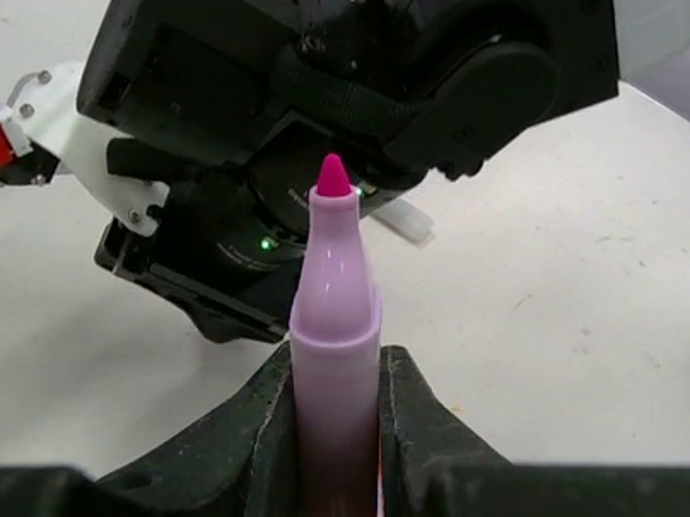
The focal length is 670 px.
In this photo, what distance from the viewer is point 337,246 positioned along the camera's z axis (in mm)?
101

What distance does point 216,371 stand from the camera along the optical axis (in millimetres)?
409

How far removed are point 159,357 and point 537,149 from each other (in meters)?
0.38

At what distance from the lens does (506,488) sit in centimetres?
3.3

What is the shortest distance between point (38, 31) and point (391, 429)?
0.59 m

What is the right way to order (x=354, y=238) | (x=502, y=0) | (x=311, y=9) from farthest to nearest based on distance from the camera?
(x=311, y=9) > (x=502, y=0) > (x=354, y=238)

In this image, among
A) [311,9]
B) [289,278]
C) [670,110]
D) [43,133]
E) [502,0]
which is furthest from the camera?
[670,110]

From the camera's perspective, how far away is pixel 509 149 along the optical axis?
1.964 ft

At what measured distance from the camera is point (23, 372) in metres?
0.39

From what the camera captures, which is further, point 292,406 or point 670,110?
point 670,110

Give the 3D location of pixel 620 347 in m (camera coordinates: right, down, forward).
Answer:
(0.202, 0.065, 0.481)

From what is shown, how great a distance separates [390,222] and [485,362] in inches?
5.09

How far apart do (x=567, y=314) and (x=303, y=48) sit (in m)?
0.35

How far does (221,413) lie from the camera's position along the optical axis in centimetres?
10.2

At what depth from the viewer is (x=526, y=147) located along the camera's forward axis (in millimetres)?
605

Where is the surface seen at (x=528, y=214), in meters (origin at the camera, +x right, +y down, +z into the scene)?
(0.152, -0.036, 0.550)

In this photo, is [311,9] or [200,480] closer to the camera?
[200,480]

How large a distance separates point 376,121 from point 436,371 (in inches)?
10.12

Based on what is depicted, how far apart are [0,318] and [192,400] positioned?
0.13 m

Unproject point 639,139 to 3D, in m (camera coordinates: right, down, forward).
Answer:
(0.289, -0.117, 0.650)

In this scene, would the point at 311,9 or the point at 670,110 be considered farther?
the point at 670,110

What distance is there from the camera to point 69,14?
1.966ft

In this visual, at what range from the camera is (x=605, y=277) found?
1.713 ft
